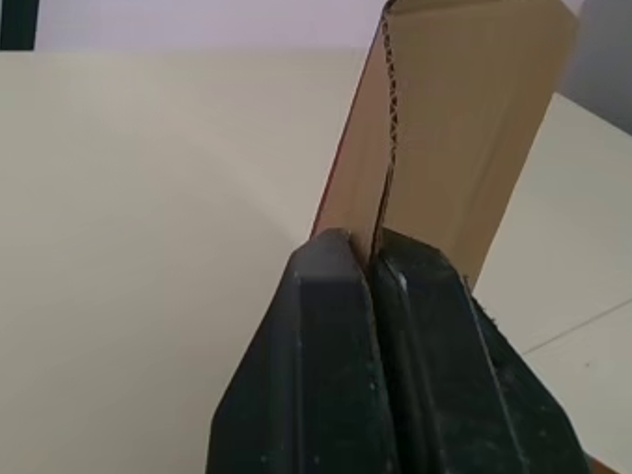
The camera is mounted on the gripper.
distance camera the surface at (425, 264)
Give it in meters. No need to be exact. 0.08
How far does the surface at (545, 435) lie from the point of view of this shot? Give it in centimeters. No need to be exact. 6
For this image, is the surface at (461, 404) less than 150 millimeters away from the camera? Yep
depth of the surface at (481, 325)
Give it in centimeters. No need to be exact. 7
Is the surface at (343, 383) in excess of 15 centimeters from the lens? Nope
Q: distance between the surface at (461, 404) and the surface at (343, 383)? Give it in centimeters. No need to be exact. 1
